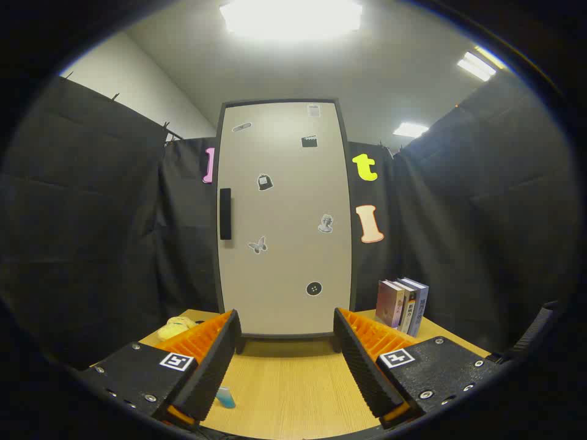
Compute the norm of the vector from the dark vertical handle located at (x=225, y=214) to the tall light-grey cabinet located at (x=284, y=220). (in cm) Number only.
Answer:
14.7
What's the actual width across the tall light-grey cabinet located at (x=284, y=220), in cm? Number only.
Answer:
33.9
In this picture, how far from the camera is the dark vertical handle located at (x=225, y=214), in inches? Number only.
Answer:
18.7
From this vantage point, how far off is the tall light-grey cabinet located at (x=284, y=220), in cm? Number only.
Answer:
49.6
